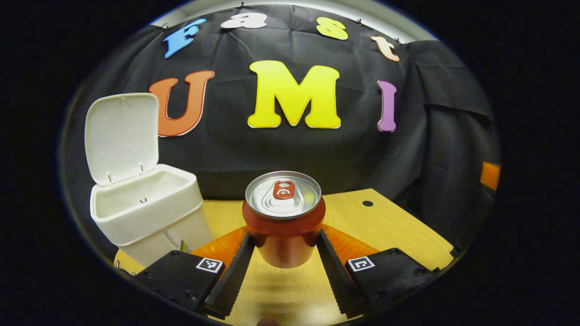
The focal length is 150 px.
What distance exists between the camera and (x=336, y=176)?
589mm

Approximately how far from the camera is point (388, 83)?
1.582 feet

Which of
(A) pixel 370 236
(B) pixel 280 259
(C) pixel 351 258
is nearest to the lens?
(C) pixel 351 258

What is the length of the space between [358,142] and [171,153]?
0.746 metres

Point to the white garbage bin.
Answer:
[146,213]

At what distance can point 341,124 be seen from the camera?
0.520 meters

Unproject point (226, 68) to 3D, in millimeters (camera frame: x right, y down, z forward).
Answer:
(-227, -386, 386)

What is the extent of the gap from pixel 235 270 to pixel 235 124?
47.9 centimetres

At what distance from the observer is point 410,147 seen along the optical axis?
1.995 ft

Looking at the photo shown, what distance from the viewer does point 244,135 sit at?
0.477 meters

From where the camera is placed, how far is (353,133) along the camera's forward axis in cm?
52.9

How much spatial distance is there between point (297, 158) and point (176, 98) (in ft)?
1.778

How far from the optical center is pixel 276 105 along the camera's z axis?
468 mm

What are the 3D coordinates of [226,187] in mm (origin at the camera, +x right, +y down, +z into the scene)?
(-249, 108, 532)

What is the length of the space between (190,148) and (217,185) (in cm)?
19.7

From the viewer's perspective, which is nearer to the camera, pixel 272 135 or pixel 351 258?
pixel 351 258

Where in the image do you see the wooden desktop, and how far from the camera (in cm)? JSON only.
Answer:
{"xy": [390, 226], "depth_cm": 36.8}

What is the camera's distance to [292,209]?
0.297ft

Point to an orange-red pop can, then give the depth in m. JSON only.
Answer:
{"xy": [284, 222], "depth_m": 0.087}

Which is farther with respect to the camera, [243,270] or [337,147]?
[337,147]
